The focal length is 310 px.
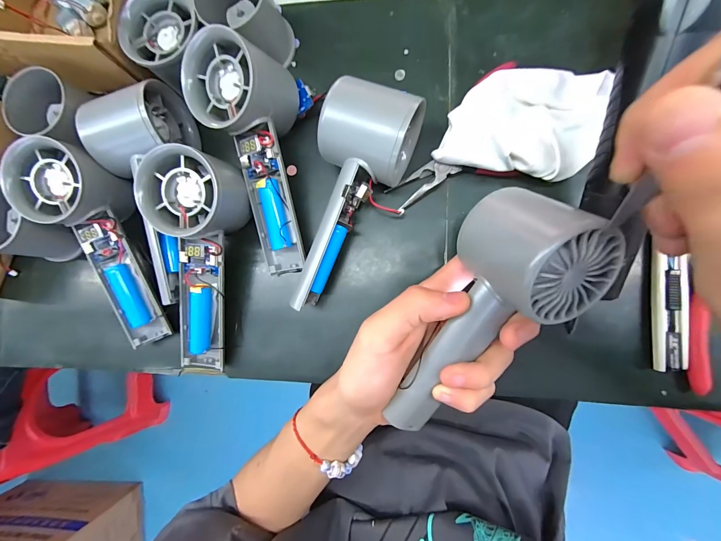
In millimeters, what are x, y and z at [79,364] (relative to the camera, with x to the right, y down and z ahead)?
(-246, 82, 269)

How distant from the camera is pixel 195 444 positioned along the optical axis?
1.091 metres

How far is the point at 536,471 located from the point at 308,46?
1.525 feet

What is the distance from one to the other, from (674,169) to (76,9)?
41.2 cm

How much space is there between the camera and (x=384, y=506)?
1.007 feet

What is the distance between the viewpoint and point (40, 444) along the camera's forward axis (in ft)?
2.376

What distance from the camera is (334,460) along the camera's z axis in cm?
23.1

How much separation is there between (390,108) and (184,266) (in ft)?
0.595

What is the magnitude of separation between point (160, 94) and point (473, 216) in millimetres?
245

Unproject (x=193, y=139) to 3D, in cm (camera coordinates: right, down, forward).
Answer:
(-14.0, -11.0, 25.8)

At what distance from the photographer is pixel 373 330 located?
168mm

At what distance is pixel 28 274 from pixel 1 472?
77.2 centimetres

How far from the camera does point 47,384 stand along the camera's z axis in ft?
3.242

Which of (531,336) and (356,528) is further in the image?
(356,528)

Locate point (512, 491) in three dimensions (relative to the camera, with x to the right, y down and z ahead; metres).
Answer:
(0.155, 0.224, 0.314)

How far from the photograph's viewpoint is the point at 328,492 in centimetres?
32.6

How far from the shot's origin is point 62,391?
40.81 inches

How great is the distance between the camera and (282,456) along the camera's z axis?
0.243 m

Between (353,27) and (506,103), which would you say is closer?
(506,103)

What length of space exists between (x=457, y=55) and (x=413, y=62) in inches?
1.29

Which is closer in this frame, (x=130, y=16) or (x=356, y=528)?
(x=130, y=16)

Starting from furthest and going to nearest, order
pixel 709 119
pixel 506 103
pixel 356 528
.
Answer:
pixel 356 528 > pixel 506 103 > pixel 709 119

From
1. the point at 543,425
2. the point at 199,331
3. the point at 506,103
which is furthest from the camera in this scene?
the point at 543,425
